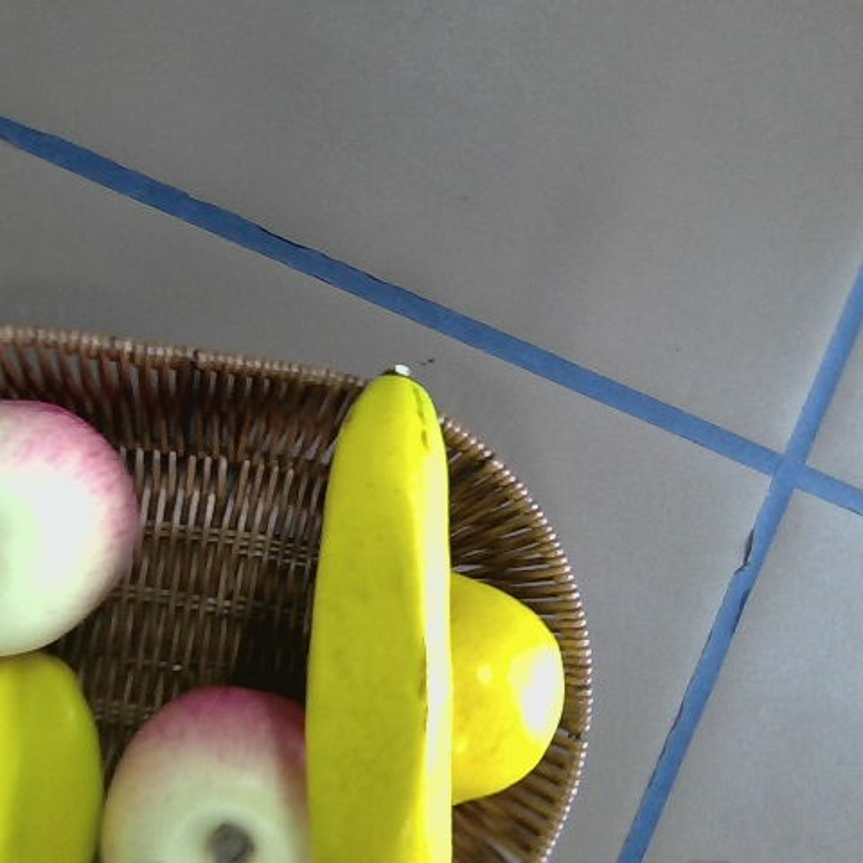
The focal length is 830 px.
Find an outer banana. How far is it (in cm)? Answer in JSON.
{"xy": [378, 700], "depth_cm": 21.7}
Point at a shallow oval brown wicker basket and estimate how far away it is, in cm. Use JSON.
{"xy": [223, 435], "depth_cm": 30.0}
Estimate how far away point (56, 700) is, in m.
0.259
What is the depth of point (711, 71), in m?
0.339
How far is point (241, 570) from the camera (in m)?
0.311
